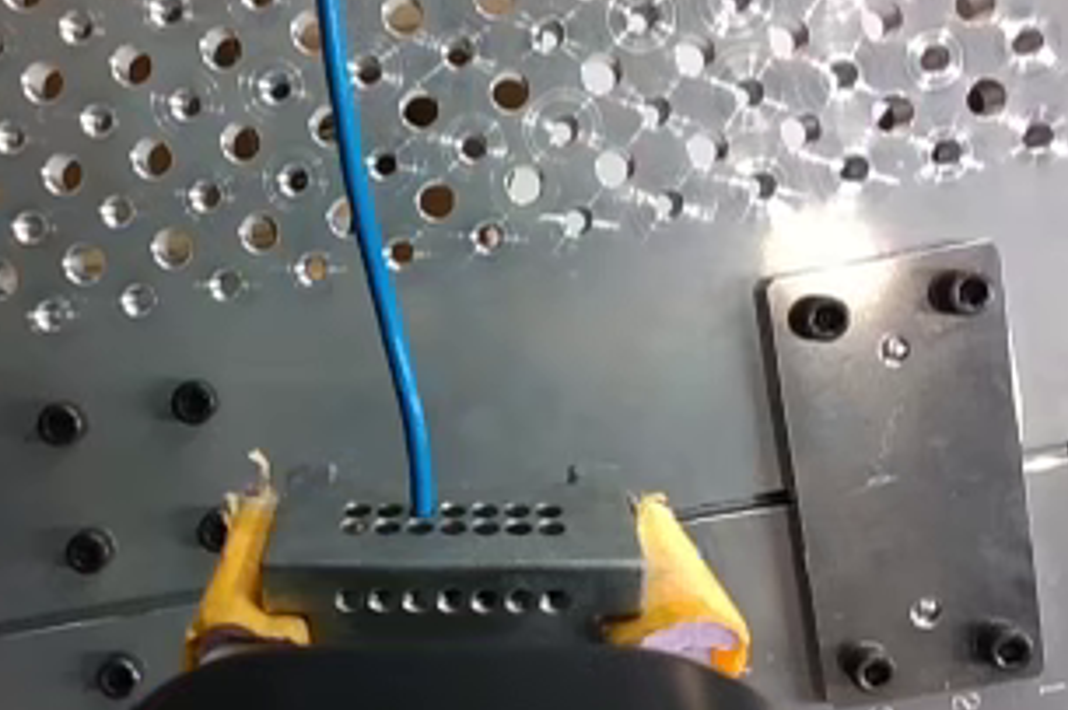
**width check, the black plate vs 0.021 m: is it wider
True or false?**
true

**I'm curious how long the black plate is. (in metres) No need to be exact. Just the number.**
0.10

